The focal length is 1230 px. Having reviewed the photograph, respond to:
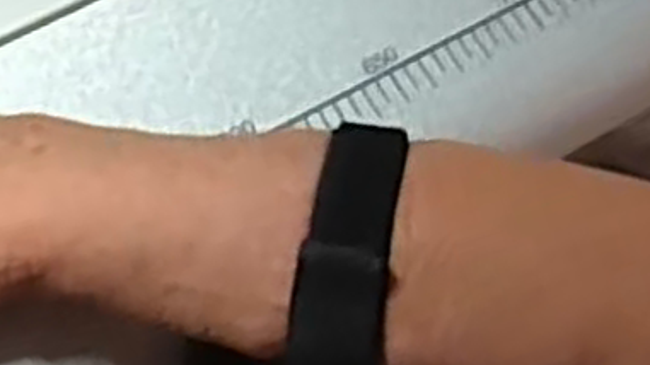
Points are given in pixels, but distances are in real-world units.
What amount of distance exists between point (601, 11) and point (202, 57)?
0.125m

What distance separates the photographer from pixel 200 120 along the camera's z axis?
0.365m

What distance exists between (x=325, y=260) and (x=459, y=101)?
0.316ft

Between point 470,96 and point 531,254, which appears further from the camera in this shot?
point 470,96

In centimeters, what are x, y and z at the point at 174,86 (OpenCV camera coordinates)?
(-4.5, -2.9, 36.8)

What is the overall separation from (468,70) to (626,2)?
0.057m

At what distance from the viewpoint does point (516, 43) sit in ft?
1.235

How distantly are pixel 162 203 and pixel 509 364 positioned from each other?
94 mm

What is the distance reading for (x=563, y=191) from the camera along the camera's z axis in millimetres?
322

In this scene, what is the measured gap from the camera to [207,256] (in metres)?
0.301

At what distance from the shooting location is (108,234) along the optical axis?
0.978ft

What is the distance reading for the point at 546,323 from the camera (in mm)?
301

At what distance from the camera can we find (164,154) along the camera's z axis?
1.030ft

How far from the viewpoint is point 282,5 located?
14.94 inches

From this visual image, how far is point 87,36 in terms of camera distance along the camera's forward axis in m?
0.374

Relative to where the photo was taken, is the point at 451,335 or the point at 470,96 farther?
the point at 470,96

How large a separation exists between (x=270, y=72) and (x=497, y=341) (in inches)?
4.54

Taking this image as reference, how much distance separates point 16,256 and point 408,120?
125 millimetres

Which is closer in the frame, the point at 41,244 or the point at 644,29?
the point at 41,244

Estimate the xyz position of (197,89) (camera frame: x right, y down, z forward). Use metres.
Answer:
(-0.038, -0.028, 0.368)

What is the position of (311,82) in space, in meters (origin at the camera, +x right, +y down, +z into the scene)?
(-0.004, -0.030, 0.369)
